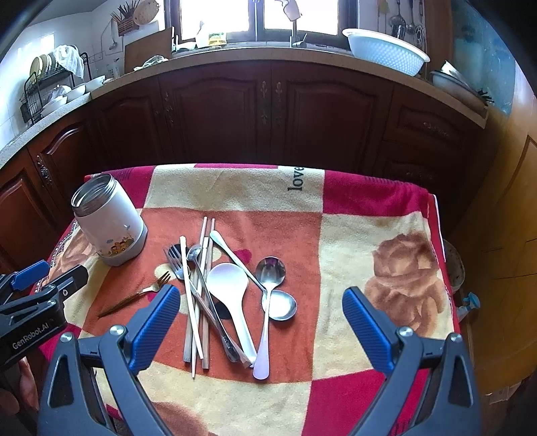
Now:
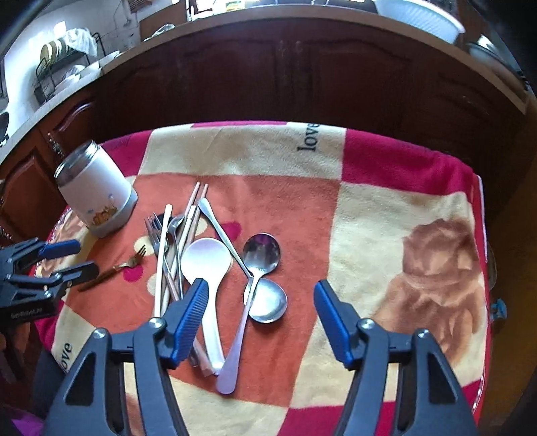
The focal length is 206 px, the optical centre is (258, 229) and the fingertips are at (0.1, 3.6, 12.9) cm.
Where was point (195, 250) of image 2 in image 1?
[217, 273]
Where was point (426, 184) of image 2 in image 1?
[388, 209]
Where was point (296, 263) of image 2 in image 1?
[296, 277]
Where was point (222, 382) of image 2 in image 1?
[258, 371]
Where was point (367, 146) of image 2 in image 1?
[341, 184]
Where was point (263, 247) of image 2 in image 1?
[274, 267]
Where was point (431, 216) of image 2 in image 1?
[393, 233]
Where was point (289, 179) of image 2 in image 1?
[282, 214]
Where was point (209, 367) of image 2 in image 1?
[247, 360]
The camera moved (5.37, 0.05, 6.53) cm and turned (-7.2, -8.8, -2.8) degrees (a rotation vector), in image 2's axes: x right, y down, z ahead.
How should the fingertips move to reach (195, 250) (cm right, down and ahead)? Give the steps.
Match in image 1: (217, 273)
Lens distortion: small
Corrected for the turn = (217, 273) rotated by (7.2, 8.8, 2.8) degrees = (248, 245)
Parallax in x = 248 − 195 = 53 px
Pixels from centre = 248 − 258 = -10 px
Depth = (focal length × move right − pixels from centre × move ahead) ÷ parallax = (206 × 5.37 − (-10) × 6.53) ÷ 53 = (1106.22 − (-65.3)) ÷ 53 = 1171.52 ÷ 53 = 22.1 cm
Right of the camera ≈ -7.0 cm
Down from the camera ≈ 2.3 cm
Offset = (right, down, depth) − fingertips = (-7.0, 2.3, 22.1) − (0.1, 3.6, 12.9) = (-7.1, -1.3, 9.2) cm
Between the fingers? no
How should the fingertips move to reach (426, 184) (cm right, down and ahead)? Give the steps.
Match in image 1: (388, 209)
Lens distortion: too large to triangulate
Estimated depth ≈ 21.1 cm
Right of the camera ≈ 23.4 cm
Down from the camera ≈ -6.2 cm
Offset = (right, down, depth) − fingertips = (23.4, -6.2, 21.1) − (0.1, 3.6, 12.9) = (23.3, -9.8, 8.2) cm
Between the fingers? no
